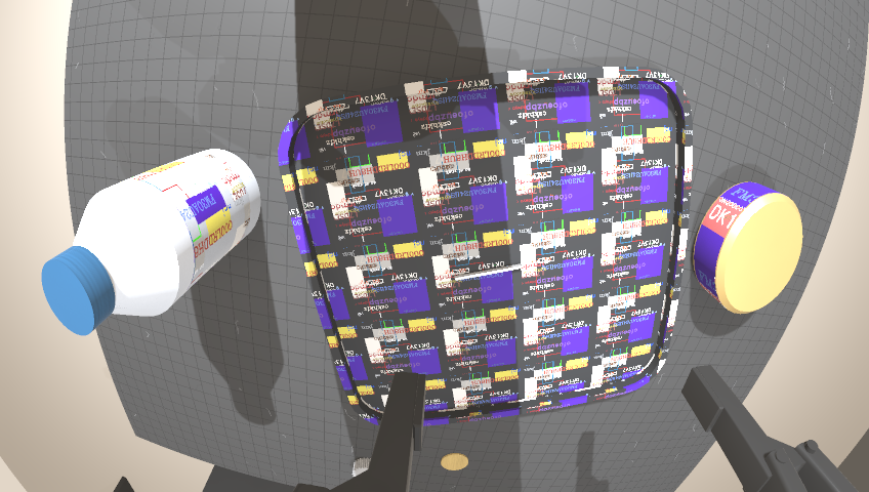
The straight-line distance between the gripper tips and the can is 17.0 centimeters.
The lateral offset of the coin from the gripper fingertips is 3.0 centimeters left.
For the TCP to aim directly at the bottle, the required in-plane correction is 14.8 centimeters left and 4.0 centimeters up.
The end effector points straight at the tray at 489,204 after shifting 1.7 centimeters left and 2.5 centimeters up.
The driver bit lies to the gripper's left.
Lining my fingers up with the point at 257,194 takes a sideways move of 14.6 centimeters left.
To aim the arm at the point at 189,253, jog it 14.3 centimeters left and 2.8 centimeters up.
